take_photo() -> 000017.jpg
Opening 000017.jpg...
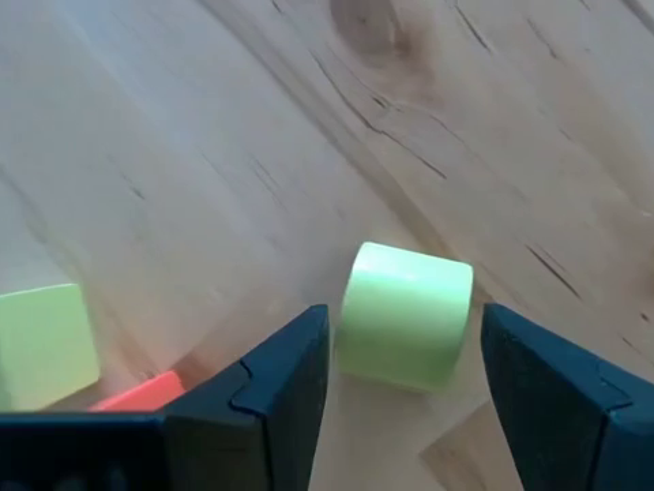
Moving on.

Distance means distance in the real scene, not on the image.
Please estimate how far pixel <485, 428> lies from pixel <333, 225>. About 2.8 inches.
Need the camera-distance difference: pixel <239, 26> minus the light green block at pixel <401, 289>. Pixel <239, 26> sits 1.0 inches further back.
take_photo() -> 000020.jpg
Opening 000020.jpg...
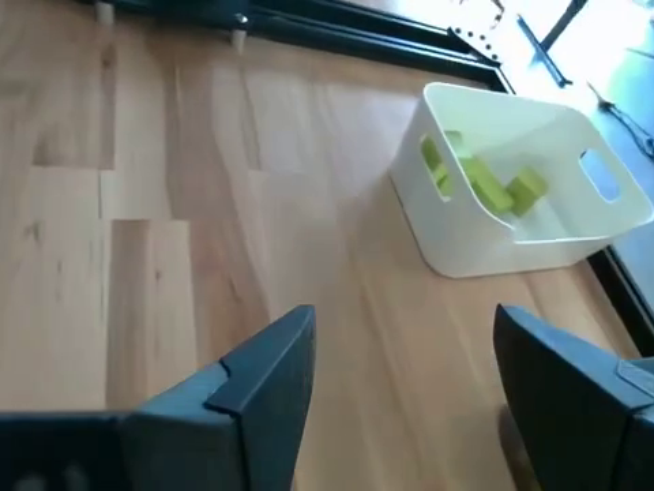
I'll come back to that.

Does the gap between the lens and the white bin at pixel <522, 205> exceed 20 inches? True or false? False.
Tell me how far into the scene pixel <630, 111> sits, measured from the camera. 117.2 inches, roughly.
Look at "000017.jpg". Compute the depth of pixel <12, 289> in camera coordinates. 5.7 inches from the camera.
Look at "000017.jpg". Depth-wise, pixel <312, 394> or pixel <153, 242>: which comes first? That would be pixel <312, 394>.
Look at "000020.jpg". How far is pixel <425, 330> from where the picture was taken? It's about 12.3 inches away.
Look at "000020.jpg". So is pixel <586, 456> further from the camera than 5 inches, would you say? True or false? False.
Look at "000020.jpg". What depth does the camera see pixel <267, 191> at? I'd say 13.3 inches.
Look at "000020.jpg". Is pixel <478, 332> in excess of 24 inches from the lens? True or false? False.
